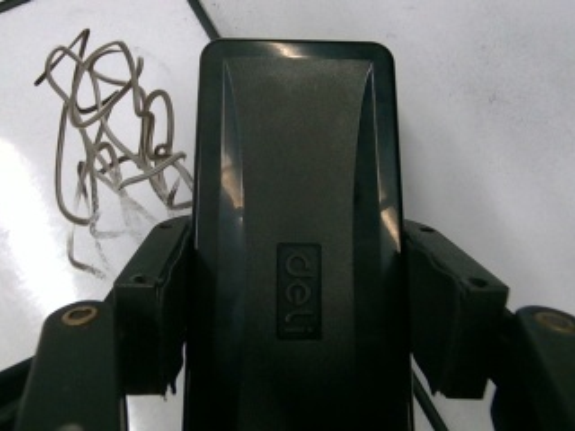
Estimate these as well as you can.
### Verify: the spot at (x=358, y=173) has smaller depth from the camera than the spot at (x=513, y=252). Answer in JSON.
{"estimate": true}

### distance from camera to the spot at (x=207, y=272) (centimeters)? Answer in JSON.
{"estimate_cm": 7.7}

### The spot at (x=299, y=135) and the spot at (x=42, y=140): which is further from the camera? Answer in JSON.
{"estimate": "spot at (x=42, y=140)"}

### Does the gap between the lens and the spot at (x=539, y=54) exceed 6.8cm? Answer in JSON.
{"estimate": true}

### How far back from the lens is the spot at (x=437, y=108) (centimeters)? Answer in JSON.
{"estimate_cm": 13.9}

